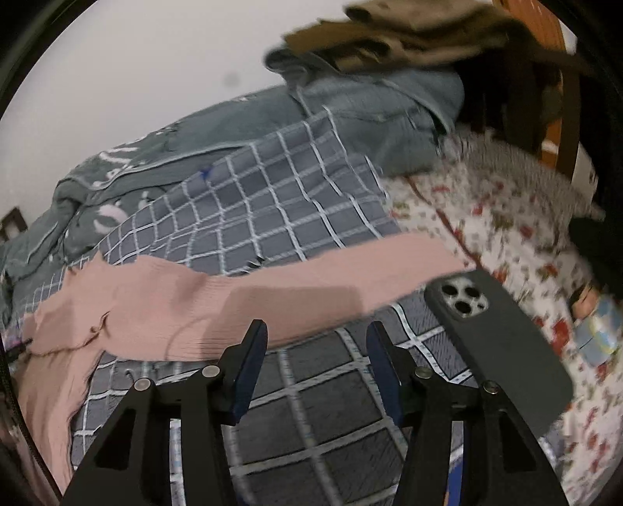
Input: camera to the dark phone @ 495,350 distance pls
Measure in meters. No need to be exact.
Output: 0.12 m.
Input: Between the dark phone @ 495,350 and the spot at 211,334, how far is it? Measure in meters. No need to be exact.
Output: 0.21 m.
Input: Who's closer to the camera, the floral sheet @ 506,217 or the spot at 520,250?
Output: The spot at 520,250.
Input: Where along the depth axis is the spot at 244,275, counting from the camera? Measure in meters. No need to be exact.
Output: 0.23 m.
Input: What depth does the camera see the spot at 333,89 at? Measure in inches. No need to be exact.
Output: 12 in.
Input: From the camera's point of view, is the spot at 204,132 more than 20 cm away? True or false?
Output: True.
